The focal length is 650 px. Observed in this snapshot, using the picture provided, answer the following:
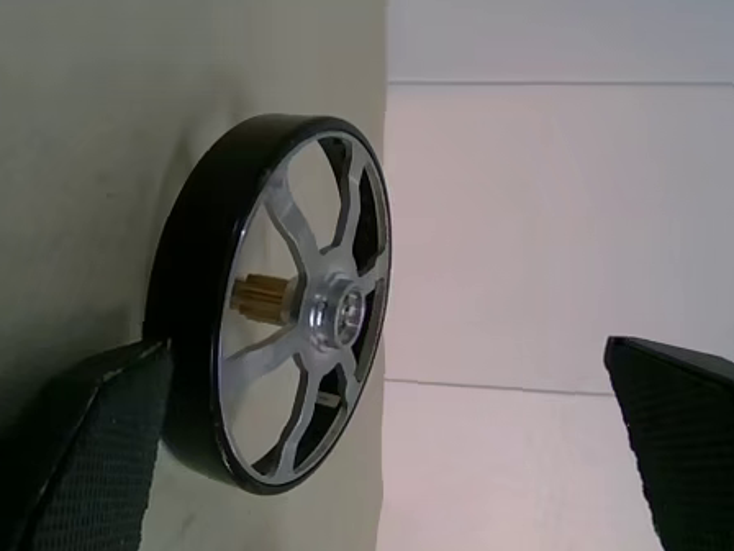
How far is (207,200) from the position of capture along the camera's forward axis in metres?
0.11

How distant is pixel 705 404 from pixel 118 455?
0.232 feet

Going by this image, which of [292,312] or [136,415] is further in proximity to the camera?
[292,312]

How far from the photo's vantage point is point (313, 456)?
16.1cm

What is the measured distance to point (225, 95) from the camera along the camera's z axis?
15.3cm

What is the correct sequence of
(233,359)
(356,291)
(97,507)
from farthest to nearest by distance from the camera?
(356,291)
(233,359)
(97,507)

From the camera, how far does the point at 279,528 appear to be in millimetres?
246

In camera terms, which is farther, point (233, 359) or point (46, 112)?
point (233, 359)

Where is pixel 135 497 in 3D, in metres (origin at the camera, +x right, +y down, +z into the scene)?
(-0.031, 0.030, 0.083)

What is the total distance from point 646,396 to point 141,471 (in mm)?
71

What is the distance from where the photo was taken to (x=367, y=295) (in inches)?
6.78

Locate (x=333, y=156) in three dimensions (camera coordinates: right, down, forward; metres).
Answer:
(-0.007, -0.025, 0.141)

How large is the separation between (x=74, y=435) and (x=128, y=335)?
0.144 ft

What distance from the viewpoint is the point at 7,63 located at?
7.8cm

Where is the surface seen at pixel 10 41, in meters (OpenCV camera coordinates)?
(-0.044, -0.029, 0.078)

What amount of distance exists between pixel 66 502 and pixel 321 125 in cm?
8.5

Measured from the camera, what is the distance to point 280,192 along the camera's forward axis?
120mm

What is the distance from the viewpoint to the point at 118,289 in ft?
0.34

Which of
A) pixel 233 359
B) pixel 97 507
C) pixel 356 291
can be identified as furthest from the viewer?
pixel 356 291

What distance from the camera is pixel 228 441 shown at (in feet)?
0.38

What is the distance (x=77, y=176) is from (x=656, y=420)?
0.09m

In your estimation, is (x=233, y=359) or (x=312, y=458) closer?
(x=233, y=359)

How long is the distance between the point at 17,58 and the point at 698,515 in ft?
0.33
